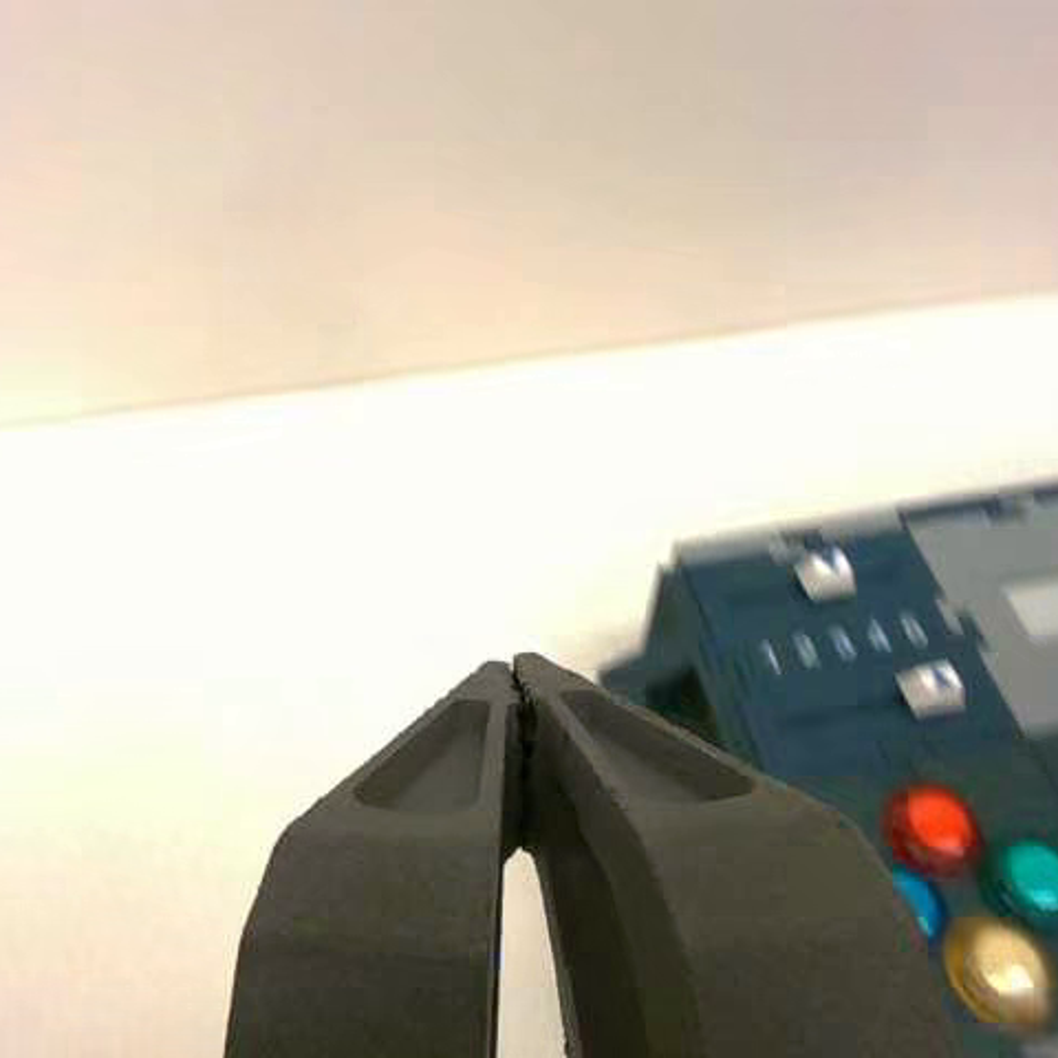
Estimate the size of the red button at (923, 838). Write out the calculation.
Real span ≈ 2.9 cm
Edges: (902, 860), (961, 801)
Span in pixels = √((961 − 902)² + (860 − 801)²) = 83 px
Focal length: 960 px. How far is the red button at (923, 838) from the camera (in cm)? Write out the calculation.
Distance from the camera = focal length × real span ÷ span in pixels = 960 × 2.9 ÷ 83 = 33.5 cm
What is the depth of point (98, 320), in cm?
52.0
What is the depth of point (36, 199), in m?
0.463
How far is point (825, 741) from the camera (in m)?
0.351
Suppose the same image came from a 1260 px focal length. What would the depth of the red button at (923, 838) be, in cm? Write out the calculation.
Distance from the camera = focal length × real span ÷ span in pixels = 1260 × 2.9 ÷ 83 = 44.0 cm
